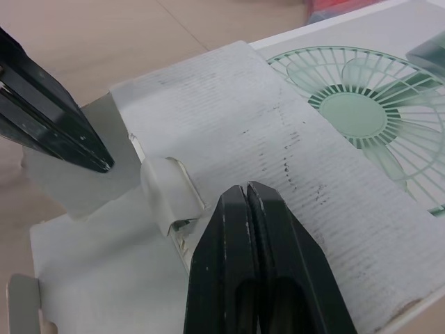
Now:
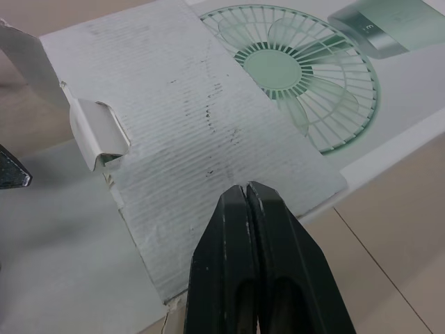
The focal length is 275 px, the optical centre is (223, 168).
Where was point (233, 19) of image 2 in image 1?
[301, 62]
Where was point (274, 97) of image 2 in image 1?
[359, 146]
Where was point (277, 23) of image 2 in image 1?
[349, 64]
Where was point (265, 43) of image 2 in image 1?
[339, 86]
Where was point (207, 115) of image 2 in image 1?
[286, 169]
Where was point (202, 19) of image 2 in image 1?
[270, 64]
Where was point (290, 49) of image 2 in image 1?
[369, 90]
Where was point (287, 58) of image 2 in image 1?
[367, 101]
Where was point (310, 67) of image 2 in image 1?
[396, 110]
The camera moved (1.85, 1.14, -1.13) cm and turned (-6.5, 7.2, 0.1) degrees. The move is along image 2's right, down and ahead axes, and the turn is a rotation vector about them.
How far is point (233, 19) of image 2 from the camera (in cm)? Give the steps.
Same point in image 1: (301, 62)
Lens distortion: small
Corrected for the turn = (301, 62) rotated by (6.5, -7.2, -0.1) degrees = (268, 28)
Disparity in x = 268 − 233 = 35 px
Pixels from centre = 268 − 223 = 45 px
Depth = (focal length × move right − pixels from centre × move ahead) ÷ disparity = (275 × 1.85 − 45 × (-1.13)) ÷ 35 = (508.75 − (-50.85)) ÷ 35 = 559.6 ÷ 35 = 16.0 cm
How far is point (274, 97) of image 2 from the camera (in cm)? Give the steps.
Same point in image 1: (359, 146)
Lens distortion: small
Corrected for the turn = (359, 146) rotated by (6.5, -7.2, -0.1) degrees = (320, 116)
Disparity in x = 320 − 274 = 46 px
Pixels from centre = 320 − 223 = 97 px
Depth = (focal length × move right − pixels from centre × move ahead) ÷ disparity = (275 × 1.85 − 97 × (-1.13)) ÷ 46 = (508.75 − (-109.61)) ÷ 46 = 618.36 ÷ 46 = 13.4 cm
